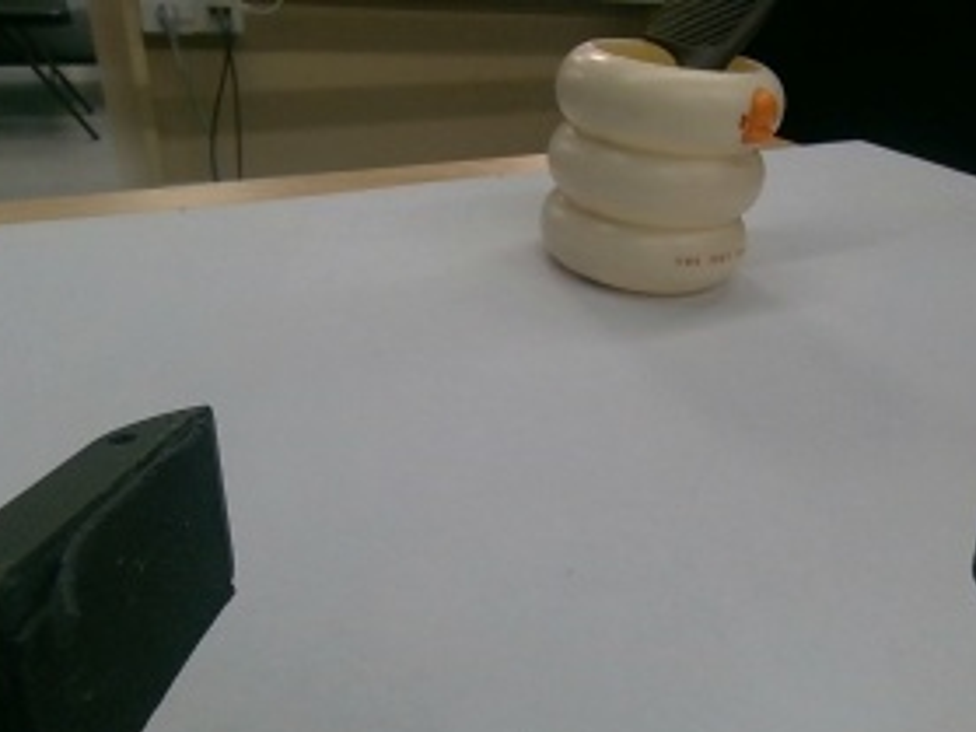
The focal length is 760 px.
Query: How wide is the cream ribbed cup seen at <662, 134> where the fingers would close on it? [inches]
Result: 3.8 in
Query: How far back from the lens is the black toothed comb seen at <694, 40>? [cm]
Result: 34.5 cm
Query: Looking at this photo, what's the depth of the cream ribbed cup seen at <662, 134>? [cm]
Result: 31.4 cm
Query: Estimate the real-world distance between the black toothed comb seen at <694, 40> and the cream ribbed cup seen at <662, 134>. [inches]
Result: 2.6 in
